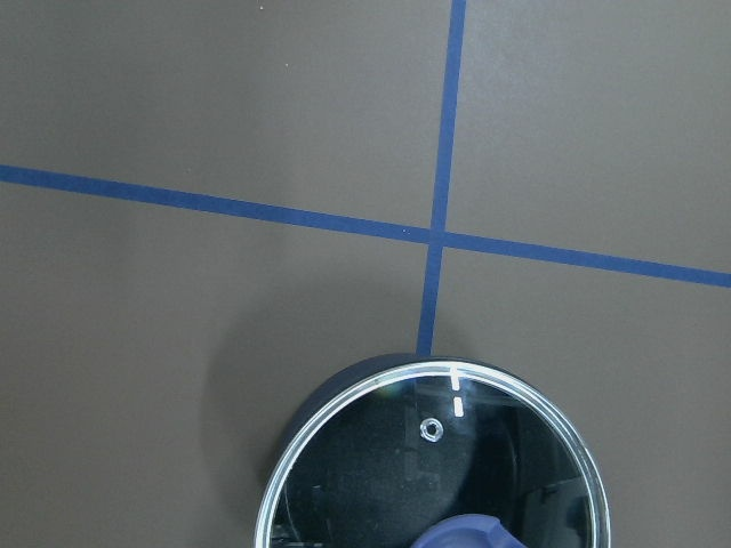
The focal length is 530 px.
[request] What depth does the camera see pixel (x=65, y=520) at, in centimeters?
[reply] approx. 31.2 centimeters
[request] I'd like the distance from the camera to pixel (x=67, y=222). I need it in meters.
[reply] approx. 0.320 meters
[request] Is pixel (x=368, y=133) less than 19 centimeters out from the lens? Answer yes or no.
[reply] no
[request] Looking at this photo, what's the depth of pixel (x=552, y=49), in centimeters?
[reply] approx. 37.1 centimeters
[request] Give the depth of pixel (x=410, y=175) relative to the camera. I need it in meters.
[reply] approx. 0.352 meters
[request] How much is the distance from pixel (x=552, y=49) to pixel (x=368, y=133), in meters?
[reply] approx. 0.146 meters
